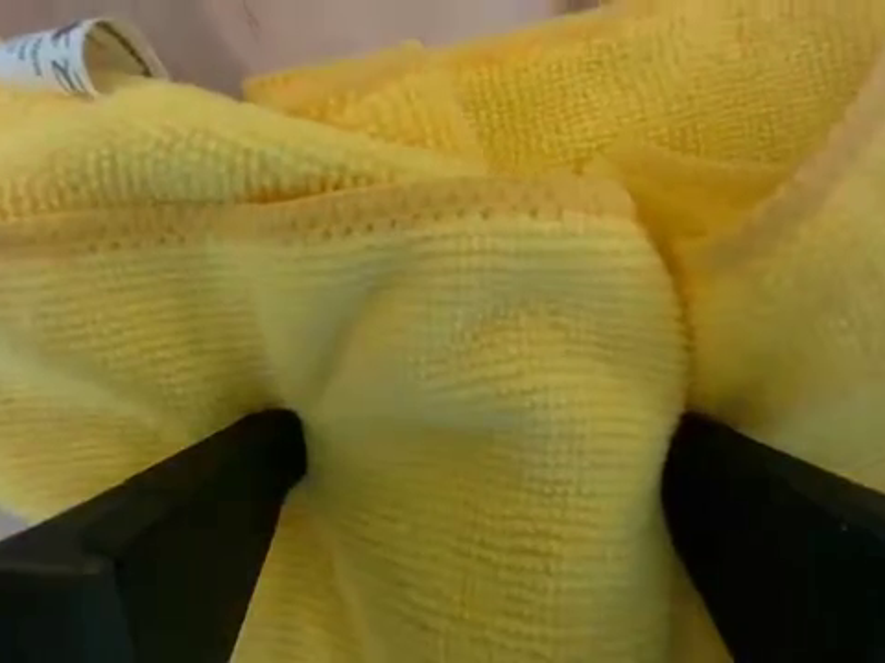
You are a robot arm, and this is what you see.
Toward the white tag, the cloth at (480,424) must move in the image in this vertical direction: up.
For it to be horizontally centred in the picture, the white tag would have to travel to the right.
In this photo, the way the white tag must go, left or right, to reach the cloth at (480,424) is right.
